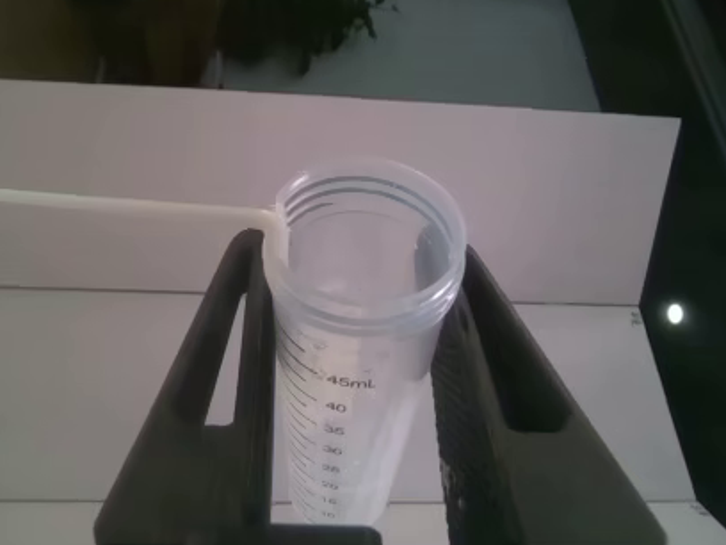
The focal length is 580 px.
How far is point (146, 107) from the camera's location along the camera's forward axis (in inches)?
40.93

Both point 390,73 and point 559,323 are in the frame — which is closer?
point 559,323

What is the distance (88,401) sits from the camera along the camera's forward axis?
999 mm

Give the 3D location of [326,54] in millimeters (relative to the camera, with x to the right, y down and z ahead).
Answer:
(-256, -1487, 3931)

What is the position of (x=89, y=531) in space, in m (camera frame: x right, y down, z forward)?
(-0.434, 0.413, 0.873)

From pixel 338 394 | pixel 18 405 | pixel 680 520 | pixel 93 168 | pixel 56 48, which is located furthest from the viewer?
pixel 56 48

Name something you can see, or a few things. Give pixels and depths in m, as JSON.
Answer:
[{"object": "graduated tube", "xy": [358, 355], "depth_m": 0.104}]

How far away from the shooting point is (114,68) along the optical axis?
10.997 feet

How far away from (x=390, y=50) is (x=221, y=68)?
3.978ft

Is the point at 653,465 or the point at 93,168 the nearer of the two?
the point at 93,168

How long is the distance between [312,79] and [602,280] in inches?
116.12

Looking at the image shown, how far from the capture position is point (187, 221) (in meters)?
1.102

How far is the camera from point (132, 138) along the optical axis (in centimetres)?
104.6

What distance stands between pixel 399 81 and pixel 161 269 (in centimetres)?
319.8

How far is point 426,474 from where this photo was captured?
1.070 metres

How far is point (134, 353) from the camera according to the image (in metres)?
1.057

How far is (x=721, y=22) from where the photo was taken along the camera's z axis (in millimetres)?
4001

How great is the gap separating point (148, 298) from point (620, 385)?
3.236 ft
